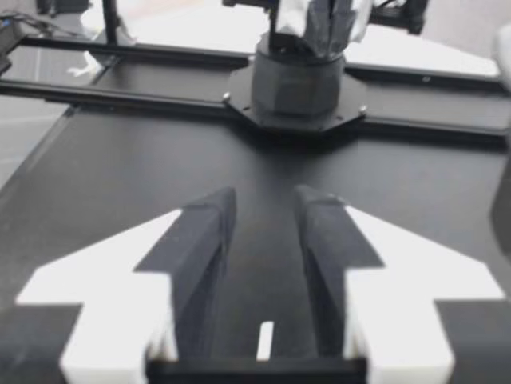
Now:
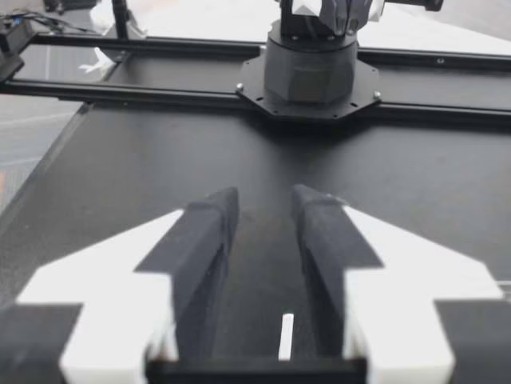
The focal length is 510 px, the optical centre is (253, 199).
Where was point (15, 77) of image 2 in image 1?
[2, 77]
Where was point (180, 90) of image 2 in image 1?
[167, 97]
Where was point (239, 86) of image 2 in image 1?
[226, 95]
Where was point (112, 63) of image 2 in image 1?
[101, 68]
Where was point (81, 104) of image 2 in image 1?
[67, 107]
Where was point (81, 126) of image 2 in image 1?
[66, 128]
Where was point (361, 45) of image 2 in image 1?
[347, 60]
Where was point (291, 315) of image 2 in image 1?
[271, 323]
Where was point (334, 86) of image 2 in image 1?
[321, 98]
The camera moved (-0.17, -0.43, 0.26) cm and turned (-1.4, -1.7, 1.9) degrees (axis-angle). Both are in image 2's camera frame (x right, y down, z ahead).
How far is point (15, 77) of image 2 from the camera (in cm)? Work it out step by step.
Match in image 1: (2, 77)
Lens distortion: small
Corrected for the turn = (2, 77) rotated by (1.4, 1.7, -1.9) degrees = (15, 74)
Shift in y = 74 - 77 = -3 px, too small to triangulate
Depth ~ 80.0 cm
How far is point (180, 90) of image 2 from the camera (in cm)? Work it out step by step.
Match in image 1: (167, 97)
Lens distortion: small
Corrected for the turn = (167, 97) rotated by (1.4, 1.7, -1.9) degrees = (179, 87)
Shift in y = 87 - 90 = -3 px, too small to triangulate
Depth ~ 73.2 cm
